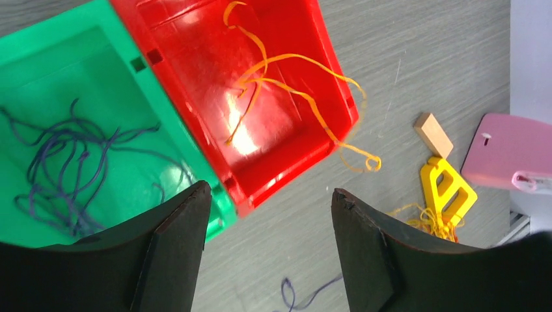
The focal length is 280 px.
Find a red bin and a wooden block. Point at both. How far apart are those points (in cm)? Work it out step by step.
Red bin: at (200, 53), depth ≈ 23.7 cm
Wooden block: at (428, 128), depth ≈ 36.5 cm
Offset in the image plane ≈ 26.8 cm
Depth offset = 36.5 - 23.7 = 12.8 cm
Total distance = √(offset in the image plane² + depth offset²) = √(26.8² + 12.8²) = 29.7 cm
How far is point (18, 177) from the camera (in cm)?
20.0
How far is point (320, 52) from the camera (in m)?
0.206
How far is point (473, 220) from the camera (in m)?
0.486
